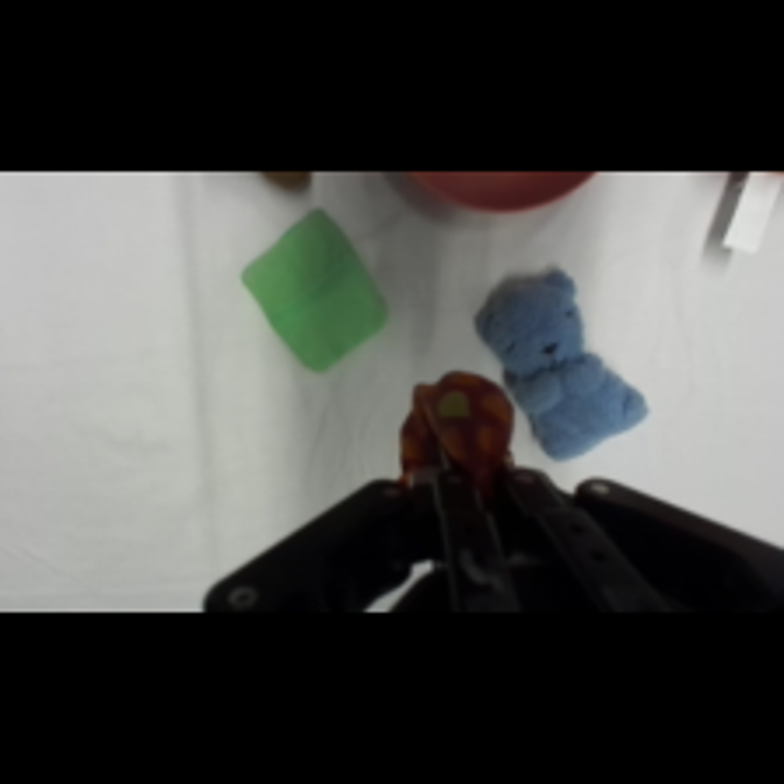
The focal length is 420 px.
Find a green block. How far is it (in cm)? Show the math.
Location: (316, 288)
Opposite edges: (278, 240), (356, 344)
Apparent span = √((356 − 278)² + (344 − 240)²) = 130 px
Actual span ≈ 9.6 cm
Distance = focal length × actual span ÷ apparent span = 420 × 9.6 ÷ 130 = 31.0 cm
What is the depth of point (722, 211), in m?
0.34
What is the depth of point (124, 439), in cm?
35.3
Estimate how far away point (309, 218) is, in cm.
31.6
